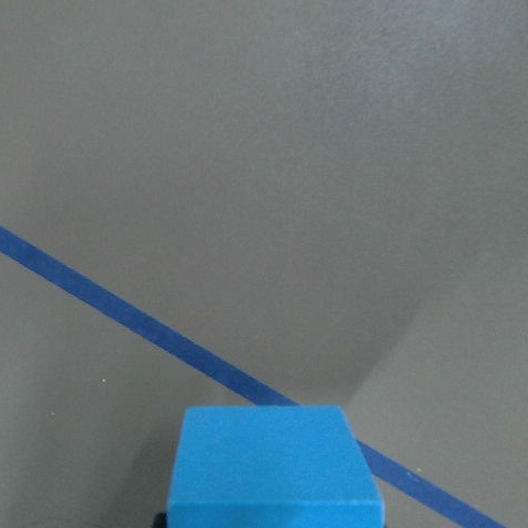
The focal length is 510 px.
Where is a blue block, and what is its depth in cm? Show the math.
Location: (255, 466)
Opposite edges: (175, 466), (366, 466)
Apparent span = 366 - 175 = 191 px
Physical span: about 5.0 cm
Distance from the camera = focal length * physical span / apparent span = 510 * 5.0 / 191 = 13.4 cm
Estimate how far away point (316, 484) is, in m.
0.127
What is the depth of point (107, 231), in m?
0.218
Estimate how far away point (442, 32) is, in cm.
19.8
